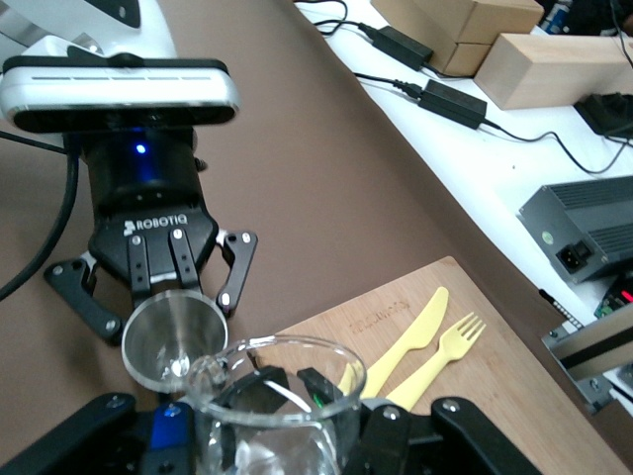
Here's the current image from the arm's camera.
Of the point at column 592, row 437 and the point at column 112, row 77, the more distant from the viewpoint is the point at column 592, row 437.
Comparing the point at column 614, row 205 and the point at column 234, row 354, the smaller distance from the camera belongs to the point at column 234, row 354.
From the look of it, the point at column 52, row 285 is 21 cm from the camera.
The point at column 600, row 393 has a depth from the camera of 37 cm.
The point at column 391, row 24 sits 79 cm from the camera.
The Euclidean distance from the point at column 592, row 437 to the point at column 112, row 77 measures 45 cm.
